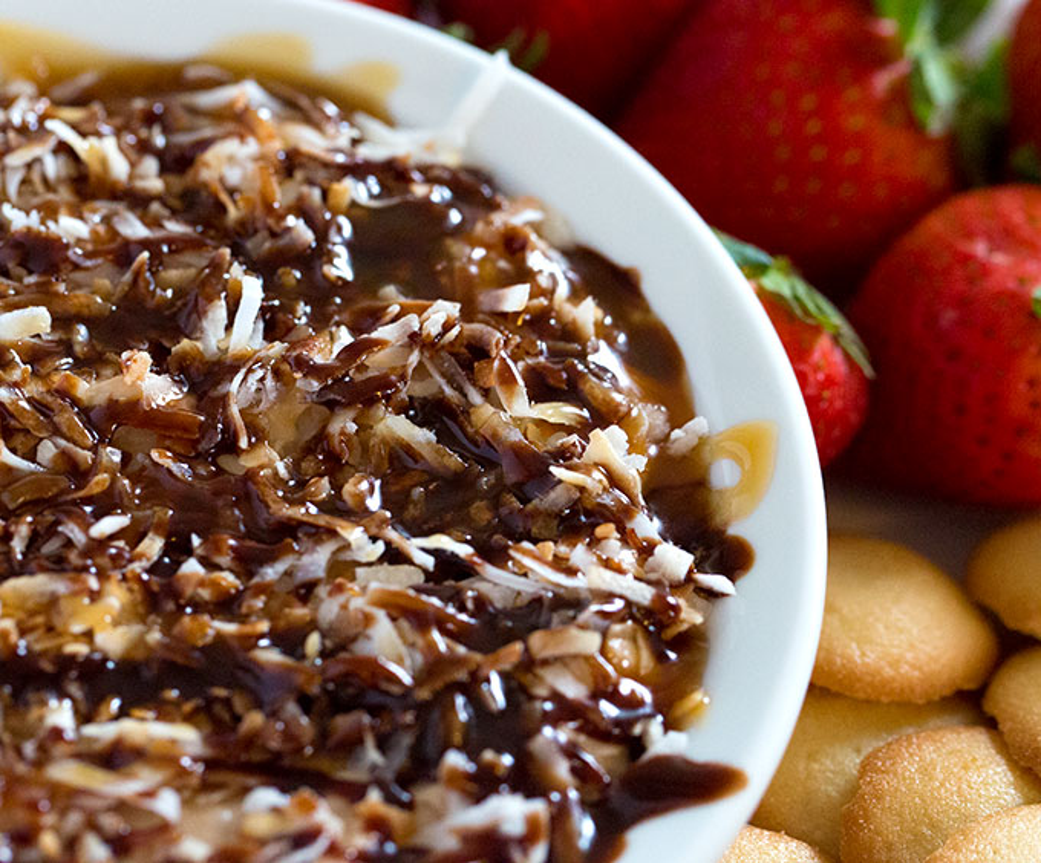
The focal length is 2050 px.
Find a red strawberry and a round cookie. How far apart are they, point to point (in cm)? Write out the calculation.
Red strawberry: at (812, 348), depth: about 32.5 cm
Round cookie: at (841, 758), depth: about 30.8 cm
Difference in the image plane: about 6.2 cm
Depth difference = 32.5 - 30.8 = 1.7 cm
Distance = sqrt(difference in the image plane^2 + depth difference^2) = sqrt(6.2^2 + 1.7^2) = 6.4 cm
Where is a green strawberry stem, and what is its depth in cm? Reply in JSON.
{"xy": [796, 296], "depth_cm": 33.2}
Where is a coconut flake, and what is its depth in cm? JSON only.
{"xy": [245, 314], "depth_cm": 27.7}
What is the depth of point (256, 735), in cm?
24.7
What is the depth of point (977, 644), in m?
0.320
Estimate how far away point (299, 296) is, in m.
0.286
